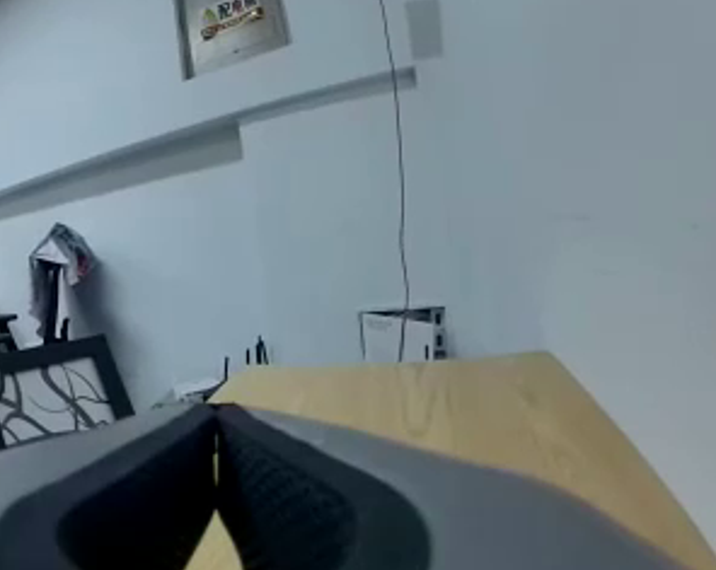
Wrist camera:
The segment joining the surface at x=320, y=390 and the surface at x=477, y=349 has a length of 76 centimeters.
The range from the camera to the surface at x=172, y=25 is 109 centimeters.
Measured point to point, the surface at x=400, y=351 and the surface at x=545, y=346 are 57 centimeters apart.
